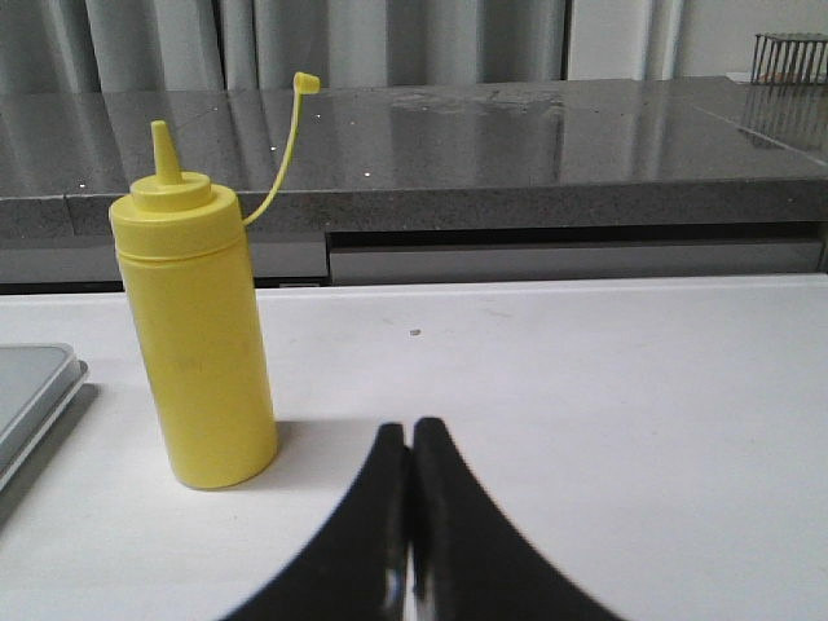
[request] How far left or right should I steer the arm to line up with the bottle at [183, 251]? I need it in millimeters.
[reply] Left 112 mm.
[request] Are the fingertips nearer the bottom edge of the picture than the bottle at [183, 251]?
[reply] Yes.
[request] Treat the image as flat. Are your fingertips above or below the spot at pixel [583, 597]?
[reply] Above.
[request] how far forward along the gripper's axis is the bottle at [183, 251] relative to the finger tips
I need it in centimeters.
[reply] 19.2 cm.
